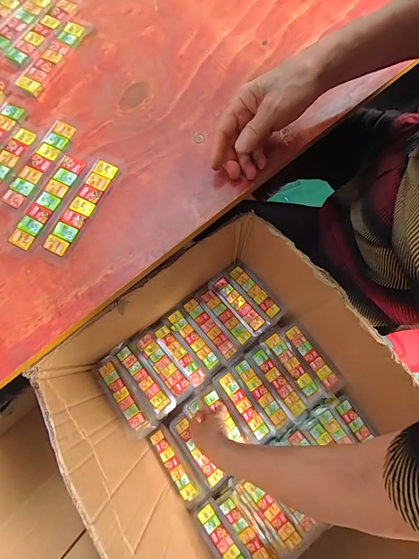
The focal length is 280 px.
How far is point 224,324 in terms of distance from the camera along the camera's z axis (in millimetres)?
523

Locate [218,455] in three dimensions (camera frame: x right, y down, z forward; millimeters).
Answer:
(12, 234, 367)

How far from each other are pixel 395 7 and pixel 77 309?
41.8 centimetres

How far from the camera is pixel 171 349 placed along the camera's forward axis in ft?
1.691

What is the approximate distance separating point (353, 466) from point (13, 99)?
557 millimetres

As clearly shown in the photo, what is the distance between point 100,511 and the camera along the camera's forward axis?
1.050ft

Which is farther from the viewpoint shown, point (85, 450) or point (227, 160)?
point (85, 450)

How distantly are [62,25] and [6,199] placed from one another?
10.50 inches

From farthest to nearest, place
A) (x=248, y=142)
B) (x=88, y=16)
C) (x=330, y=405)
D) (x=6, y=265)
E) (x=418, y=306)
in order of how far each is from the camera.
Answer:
(x=330, y=405) → (x=88, y=16) → (x=418, y=306) → (x=6, y=265) → (x=248, y=142)

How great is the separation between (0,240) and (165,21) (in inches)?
14.37

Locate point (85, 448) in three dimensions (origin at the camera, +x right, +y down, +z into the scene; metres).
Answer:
(-0.164, 0.224, 0.365)

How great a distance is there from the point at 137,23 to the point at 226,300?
0.444 m

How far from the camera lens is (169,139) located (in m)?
0.336

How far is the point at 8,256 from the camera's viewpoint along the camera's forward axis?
0.306m

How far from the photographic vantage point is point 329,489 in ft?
0.814

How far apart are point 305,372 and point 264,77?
0.445 meters

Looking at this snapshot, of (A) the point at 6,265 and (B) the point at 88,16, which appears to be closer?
(A) the point at 6,265

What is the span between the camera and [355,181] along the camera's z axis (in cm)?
46.4

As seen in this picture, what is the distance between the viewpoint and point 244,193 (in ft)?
1.040

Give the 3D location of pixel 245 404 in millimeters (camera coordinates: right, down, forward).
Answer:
(65, 225, 496)

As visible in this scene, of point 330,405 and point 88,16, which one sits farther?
point 330,405

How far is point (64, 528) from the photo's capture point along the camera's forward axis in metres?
0.707

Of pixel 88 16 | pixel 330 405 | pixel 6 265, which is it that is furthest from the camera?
pixel 330 405
